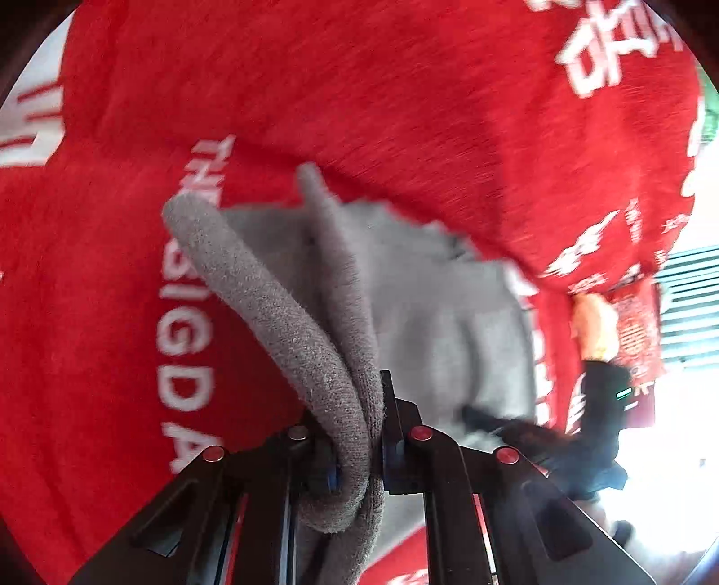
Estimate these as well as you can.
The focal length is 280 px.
When point [130, 220] and point [290, 372] are compared by camera distance, the farther is point [130, 220].
The estimated depth of point [484, 223] from the camera is 305mm.
The camera sees point [259, 124] at a depth of 154mm.
Measured from the camera, the closer of point [471, 525] and point [203, 121] is point [471, 525].
